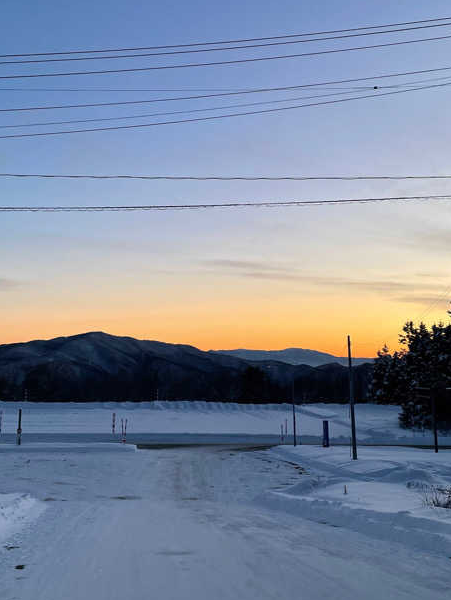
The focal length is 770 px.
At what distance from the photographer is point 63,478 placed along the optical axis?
88.8 ft

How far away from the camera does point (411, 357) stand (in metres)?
70.9

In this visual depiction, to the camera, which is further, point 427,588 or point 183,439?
point 183,439

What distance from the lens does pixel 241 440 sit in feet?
165

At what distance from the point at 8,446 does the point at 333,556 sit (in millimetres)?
32499

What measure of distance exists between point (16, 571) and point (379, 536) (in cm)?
625

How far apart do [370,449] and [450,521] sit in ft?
92.9

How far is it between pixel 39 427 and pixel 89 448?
54.5 ft

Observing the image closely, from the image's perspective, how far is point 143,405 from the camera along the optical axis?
68.4 m

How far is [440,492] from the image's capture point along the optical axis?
61.4 ft

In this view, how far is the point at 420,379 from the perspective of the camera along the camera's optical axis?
5906cm

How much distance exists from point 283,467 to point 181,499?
11087 mm

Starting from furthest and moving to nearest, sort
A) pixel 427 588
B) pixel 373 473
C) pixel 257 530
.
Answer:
1. pixel 373 473
2. pixel 257 530
3. pixel 427 588

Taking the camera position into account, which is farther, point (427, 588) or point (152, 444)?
point (152, 444)

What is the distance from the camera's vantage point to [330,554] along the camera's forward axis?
39.1ft

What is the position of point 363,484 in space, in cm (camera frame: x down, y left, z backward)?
(526, -396, -2312)

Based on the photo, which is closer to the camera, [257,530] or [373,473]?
[257,530]

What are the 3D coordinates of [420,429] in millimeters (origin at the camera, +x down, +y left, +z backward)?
(9044, -13799, -56517)

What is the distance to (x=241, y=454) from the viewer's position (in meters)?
38.2

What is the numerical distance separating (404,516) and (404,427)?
146 ft

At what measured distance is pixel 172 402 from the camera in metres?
70.4

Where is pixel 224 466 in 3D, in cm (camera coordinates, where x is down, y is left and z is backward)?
(661, 7, -3186)

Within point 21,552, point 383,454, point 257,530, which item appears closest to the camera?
point 21,552
